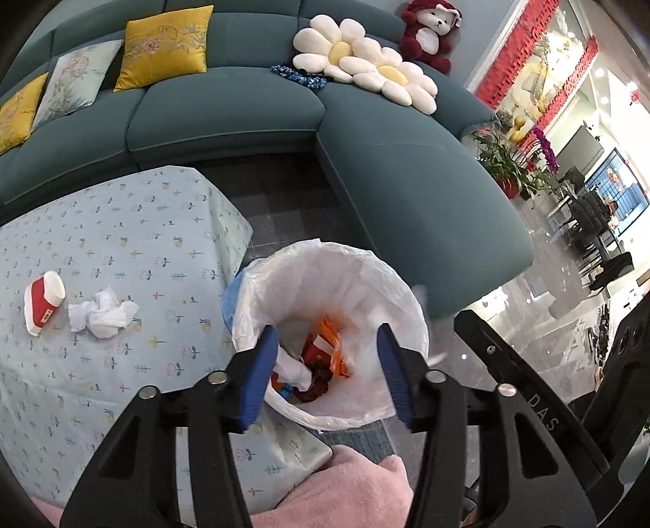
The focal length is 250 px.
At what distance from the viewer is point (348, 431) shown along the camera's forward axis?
62.4 centimetres

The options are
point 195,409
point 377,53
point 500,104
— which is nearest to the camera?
point 195,409

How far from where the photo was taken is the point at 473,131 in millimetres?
1034

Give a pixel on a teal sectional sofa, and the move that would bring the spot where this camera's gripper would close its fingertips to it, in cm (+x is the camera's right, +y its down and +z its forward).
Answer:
(228, 113), offset (-31.2, -51.3, 52.1)

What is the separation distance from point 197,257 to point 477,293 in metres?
0.644

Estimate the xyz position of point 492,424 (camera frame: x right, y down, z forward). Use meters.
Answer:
(0.060, 0.058, 0.061)

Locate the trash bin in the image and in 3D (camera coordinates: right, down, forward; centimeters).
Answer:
(406, 300), at (11.6, 5.3, 34.6)

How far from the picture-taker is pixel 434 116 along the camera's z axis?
1.066 metres

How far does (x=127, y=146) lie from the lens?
54.1 centimetres

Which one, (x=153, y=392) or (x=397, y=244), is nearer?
(x=153, y=392)

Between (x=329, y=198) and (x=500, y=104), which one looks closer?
(x=329, y=198)

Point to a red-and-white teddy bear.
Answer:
[430, 32]

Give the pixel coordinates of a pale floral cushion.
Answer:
(75,81)

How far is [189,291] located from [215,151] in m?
0.647

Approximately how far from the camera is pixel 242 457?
20.7 centimetres

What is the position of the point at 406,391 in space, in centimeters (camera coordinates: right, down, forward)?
(2.9, 4.7, 8.0)

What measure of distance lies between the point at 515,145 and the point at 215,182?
8.475 feet

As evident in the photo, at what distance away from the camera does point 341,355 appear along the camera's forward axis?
0.420 m

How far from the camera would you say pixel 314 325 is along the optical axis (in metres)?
0.481

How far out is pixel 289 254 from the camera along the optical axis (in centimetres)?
33.2

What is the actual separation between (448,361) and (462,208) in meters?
0.586
